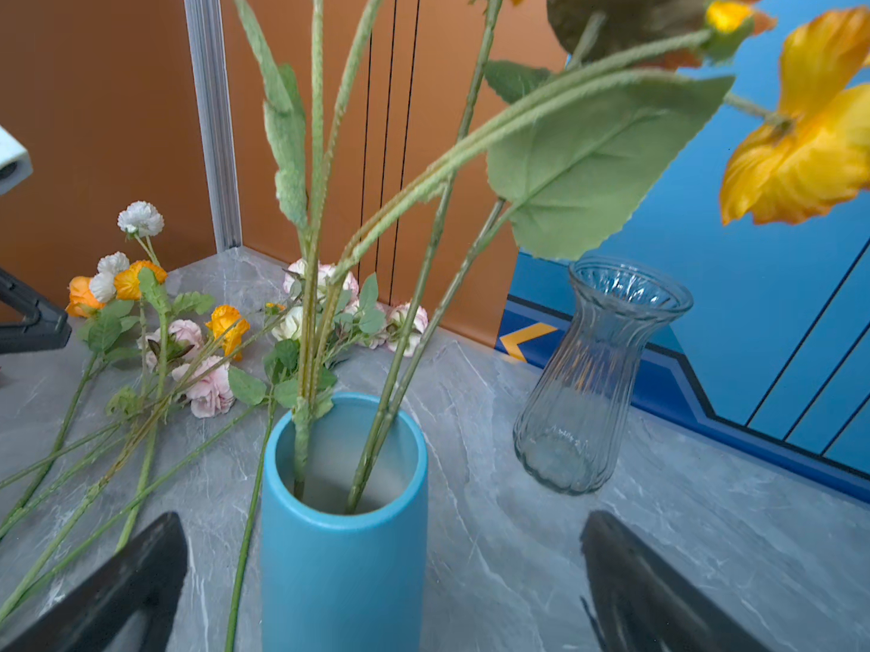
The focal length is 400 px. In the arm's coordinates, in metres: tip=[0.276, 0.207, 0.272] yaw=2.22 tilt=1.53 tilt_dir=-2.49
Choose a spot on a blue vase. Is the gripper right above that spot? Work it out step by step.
Blue vase: pixel (345, 550)
Spot straight below the gripper: below the image
Error right in the image ~ -0.008 m
Error up in the image ~ 0.030 m
Image right, in the arm's axes = (cos(yaw), sin(yaw)) = (cos(2.22), sin(2.22)) = (-0.605, 0.797)
Image up, in the arm's axes = (-sin(yaw), cos(yaw)) = (-0.797, -0.605)
Move = error right * image right + error up * image up = -0.008 * (-0.605, 0.797) + 0.030 * (-0.797, -0.605) = (-0.019, -0.025) m
New position = tip + move = (0.276, 0.207) + (-0.019, -0.025) = (0.257, 0.182) m
Length of the move = sqrt((-0.019)**2 + (-0.025)**2) = 0.031 m
Lined up (within 0.02 m)? 0.031 >= 0.02, so no
